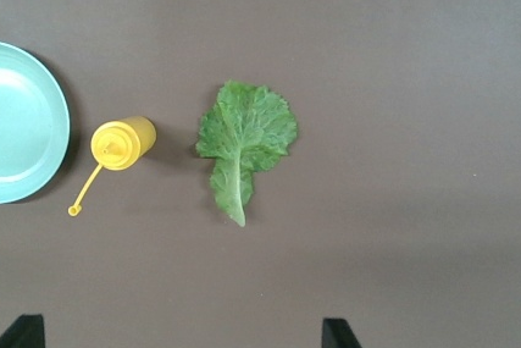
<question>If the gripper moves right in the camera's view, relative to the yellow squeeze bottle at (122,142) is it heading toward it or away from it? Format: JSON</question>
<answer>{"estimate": "away from it"}</answer>
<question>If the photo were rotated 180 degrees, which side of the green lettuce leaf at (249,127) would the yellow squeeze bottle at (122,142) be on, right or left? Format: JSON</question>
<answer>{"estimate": "right"}</answer>
